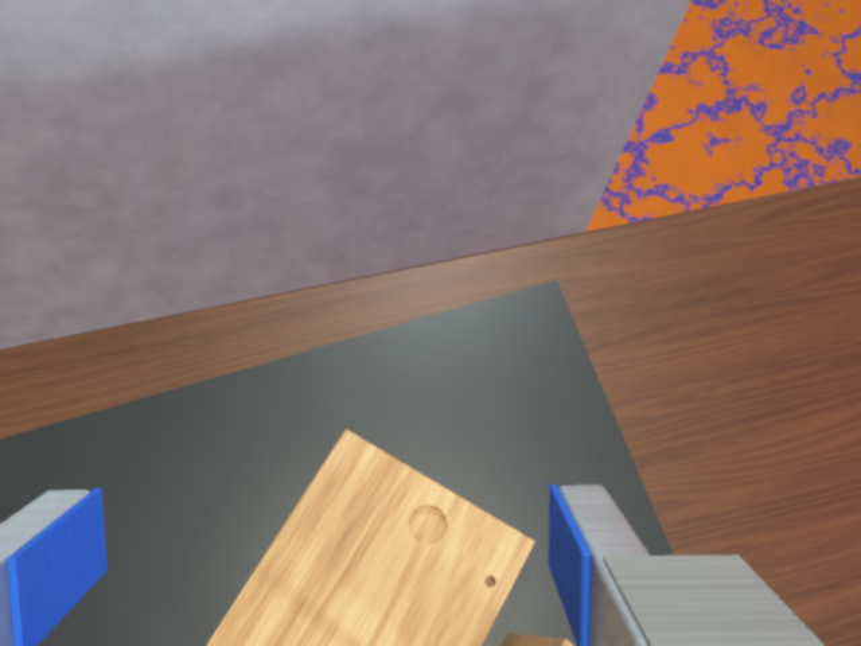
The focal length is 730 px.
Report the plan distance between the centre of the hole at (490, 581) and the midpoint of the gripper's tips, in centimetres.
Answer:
4.8 centimeters.
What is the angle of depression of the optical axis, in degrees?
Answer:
68 degrees.
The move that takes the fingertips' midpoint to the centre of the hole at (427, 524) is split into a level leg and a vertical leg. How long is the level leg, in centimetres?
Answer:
3.1 centimeters.
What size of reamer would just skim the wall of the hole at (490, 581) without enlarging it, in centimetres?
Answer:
0.5 centimeters.
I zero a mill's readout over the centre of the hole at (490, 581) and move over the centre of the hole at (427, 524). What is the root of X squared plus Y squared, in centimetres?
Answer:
3.3 centimeters.
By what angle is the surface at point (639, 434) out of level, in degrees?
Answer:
0 degrees.
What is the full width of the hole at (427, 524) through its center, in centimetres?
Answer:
1.6 centimeters.
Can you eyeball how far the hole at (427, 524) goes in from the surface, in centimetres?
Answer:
0.4 centimeters.
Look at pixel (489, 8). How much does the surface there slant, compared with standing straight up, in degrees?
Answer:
0 degrees.
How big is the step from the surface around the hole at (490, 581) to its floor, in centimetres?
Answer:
0.8 centimeters.
